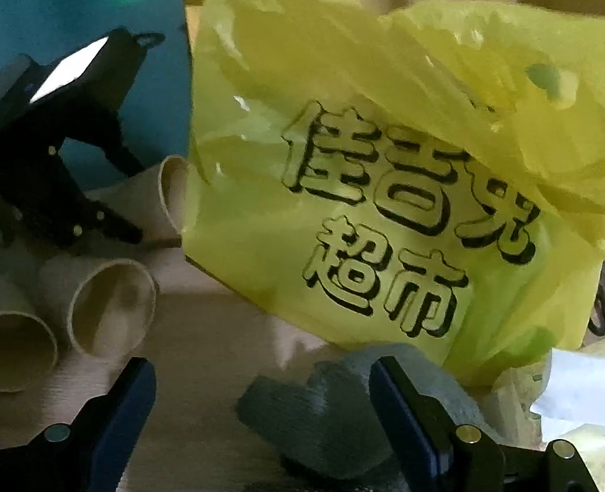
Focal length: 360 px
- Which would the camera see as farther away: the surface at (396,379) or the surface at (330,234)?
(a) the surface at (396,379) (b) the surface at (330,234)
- b
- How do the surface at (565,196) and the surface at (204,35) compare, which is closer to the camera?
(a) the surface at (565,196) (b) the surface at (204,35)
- a
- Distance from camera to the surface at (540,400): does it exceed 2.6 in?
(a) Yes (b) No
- a
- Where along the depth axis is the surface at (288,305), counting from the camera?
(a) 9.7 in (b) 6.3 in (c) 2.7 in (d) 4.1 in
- a
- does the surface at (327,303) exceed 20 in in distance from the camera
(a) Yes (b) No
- b
